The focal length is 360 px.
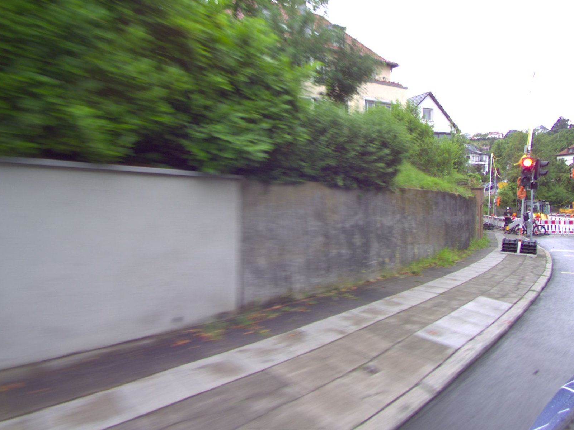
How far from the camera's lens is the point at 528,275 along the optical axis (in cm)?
768

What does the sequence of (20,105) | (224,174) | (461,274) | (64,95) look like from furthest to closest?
(461,274) → (224,174) → (64,95) → (20,105)

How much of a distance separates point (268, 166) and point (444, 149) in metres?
14.2

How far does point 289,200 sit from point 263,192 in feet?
1.63

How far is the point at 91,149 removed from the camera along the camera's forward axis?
318cm

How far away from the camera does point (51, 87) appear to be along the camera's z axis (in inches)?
111

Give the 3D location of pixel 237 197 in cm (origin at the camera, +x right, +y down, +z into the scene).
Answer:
(-61, -20, 436)

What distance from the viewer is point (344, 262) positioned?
6.15 m

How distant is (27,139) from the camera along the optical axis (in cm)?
297

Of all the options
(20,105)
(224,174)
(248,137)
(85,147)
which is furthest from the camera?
(248,137)

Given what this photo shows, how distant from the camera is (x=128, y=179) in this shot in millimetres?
3517

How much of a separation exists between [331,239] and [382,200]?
1904mm

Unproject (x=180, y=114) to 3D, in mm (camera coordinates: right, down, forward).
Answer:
(-1157, -1058, 3862)

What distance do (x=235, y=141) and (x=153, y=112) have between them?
42.8 inches

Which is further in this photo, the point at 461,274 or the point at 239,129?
the point at 461,274

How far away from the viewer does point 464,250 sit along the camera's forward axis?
11.5 meters

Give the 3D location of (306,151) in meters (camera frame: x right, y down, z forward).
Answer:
(0.31, -0.94, 5.46)

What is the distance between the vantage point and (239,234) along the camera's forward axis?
15.1 ft

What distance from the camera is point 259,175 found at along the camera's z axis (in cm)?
486

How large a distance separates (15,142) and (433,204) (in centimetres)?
876

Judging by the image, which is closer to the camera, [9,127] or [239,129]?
[9,127]

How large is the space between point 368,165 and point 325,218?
1.28 meters

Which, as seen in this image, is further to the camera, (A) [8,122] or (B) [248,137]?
(B) [248,137]
